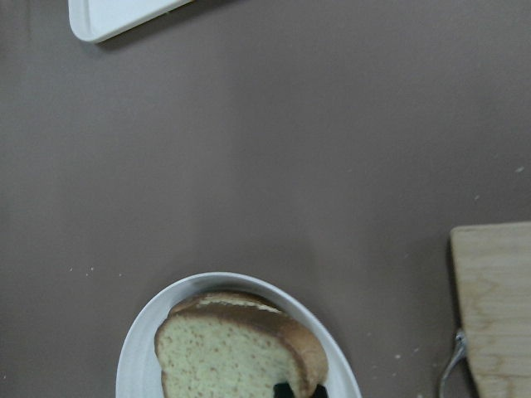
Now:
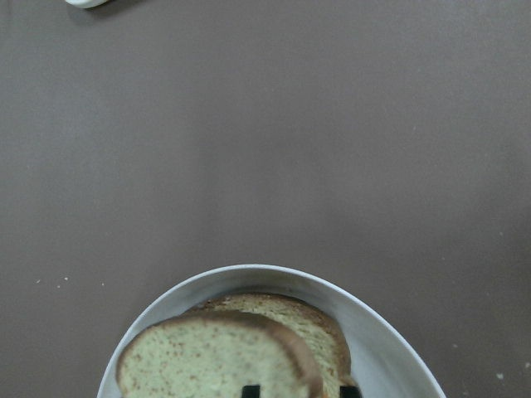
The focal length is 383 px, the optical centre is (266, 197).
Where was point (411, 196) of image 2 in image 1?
[346, 222]
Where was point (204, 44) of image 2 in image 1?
[193, 83]
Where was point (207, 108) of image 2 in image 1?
[196, 139]
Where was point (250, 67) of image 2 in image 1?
[229, 107]
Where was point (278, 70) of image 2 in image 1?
[251, 112]
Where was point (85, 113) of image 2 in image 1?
[100, 134]
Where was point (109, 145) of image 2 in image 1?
[120, 164]
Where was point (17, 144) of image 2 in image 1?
[46, 157]
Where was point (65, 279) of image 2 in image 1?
[91, 268]
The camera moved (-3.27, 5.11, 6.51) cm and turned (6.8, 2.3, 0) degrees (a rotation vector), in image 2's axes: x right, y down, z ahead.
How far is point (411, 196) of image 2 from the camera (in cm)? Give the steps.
In image 1: (346, 222)
Lens distortion: small
With the camera's turn undone = (346, 222) rotated by (-6.8, -2.3, 0) degrees = (331, 268)
Parallax in x = 331 - 411 = -80 px
Pixels from centre = 331 - 266 = 65 px
Depth = (focal length * move right - pixels from centre * move ahead) / parallax = (383 * (-3.27) - 65 * 6.51) / (-80) = (-1252.41 - 423.15) / (-80) = -1675.56 / (-80) = 20.9 cm
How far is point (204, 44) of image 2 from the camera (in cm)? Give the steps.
In image 1: (193, 83)
Lens distortion: small
With the camera's turn undone = (193, 83) rotated by (-6.8, -2.3, 0) degrees = (179, 130)
Parallax in y = 130 - 44 = 86 px
Pixels from centre = 130 - 197 = -67 px
Depth = (focal length * move down - pixels from centre * move ahead) / parallax = (383 * 5.11 - (-67) * 6.51) / 86 = (1957.13 - (-436.17)) / 86 = 2393.3 / 86 = 27.8 cm
